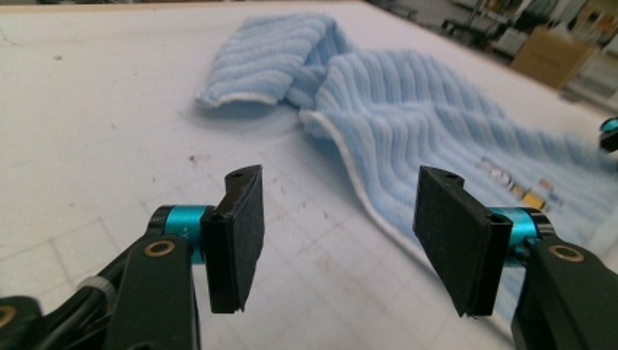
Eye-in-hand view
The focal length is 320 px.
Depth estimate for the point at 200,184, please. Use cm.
Around 18.2 cm.

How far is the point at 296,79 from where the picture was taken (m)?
Looks like 0.260 m.

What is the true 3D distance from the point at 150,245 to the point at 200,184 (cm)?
My estimate is 11.9 cm.

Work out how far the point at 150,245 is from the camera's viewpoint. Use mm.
The point at 150,245 sits about 66 mm away.

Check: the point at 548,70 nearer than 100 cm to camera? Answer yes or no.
no

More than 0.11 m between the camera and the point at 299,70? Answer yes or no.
yes

